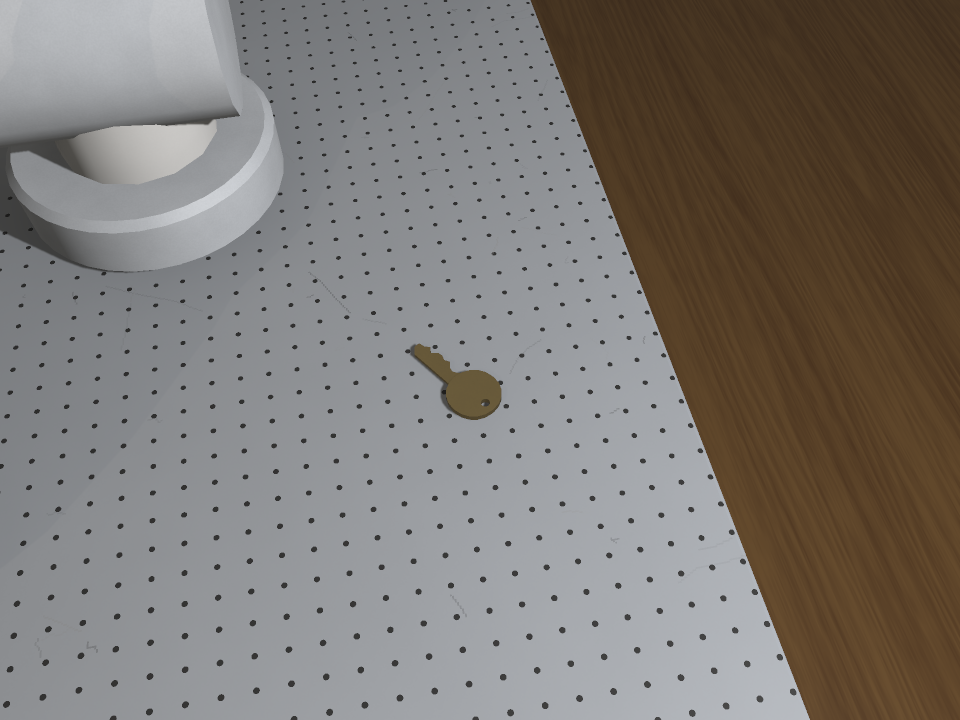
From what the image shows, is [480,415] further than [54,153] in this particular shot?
No

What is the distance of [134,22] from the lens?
0.362 metres

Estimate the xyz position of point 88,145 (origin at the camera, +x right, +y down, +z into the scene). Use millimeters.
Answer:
(-179, -98, 416)

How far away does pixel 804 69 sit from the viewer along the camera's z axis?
1.820 meters

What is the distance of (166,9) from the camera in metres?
0.362

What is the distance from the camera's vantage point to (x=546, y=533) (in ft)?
1.202

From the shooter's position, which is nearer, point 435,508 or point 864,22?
point 435,508

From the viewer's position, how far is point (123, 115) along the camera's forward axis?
0.394 m

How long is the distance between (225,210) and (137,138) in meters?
0.050

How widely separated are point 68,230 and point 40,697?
8.24 inches

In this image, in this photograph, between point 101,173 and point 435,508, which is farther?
point 101,173

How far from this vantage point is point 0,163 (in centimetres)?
49.5

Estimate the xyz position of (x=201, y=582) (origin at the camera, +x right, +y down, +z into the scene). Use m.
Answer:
(-0.109, 0.087, 0.356)

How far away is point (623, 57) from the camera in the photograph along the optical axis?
6.060 ft

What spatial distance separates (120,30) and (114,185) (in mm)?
92

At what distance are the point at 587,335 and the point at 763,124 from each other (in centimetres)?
145.7

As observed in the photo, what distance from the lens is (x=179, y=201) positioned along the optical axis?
1.404 feet
